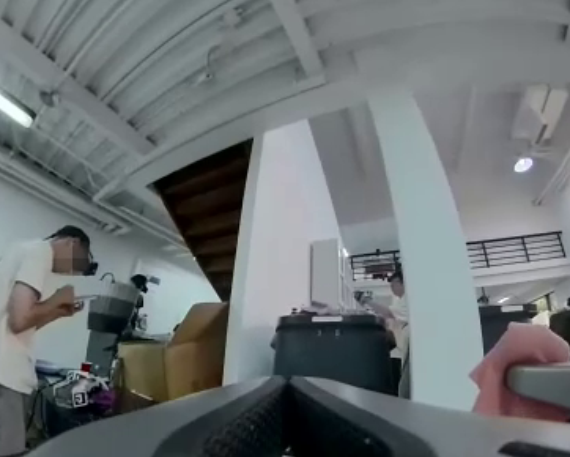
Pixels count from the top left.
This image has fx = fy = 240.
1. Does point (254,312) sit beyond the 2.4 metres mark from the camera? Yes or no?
No
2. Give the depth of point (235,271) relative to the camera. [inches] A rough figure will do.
Roughly 52 inches from the viewpoint.
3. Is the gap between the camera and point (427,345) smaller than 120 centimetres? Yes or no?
Yes
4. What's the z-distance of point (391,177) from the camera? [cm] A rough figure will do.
About 91 centimetres.
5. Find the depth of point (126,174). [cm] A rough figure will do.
It's roughly 230 centimetres from the lens.
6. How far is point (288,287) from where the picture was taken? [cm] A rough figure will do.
Estimated at 174 centimetres.
